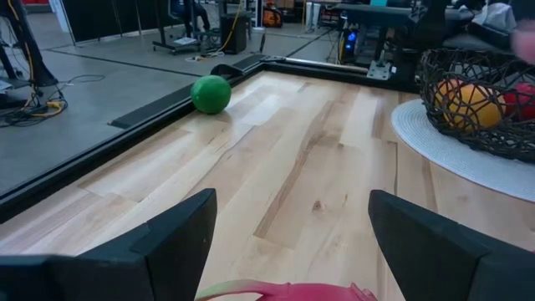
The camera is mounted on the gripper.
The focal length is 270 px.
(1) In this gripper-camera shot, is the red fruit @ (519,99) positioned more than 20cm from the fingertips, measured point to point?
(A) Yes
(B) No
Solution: (A) Yes
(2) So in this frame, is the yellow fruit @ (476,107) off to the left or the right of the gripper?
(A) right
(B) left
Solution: (A) right
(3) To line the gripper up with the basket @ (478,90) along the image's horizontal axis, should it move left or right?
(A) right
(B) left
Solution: (A) right
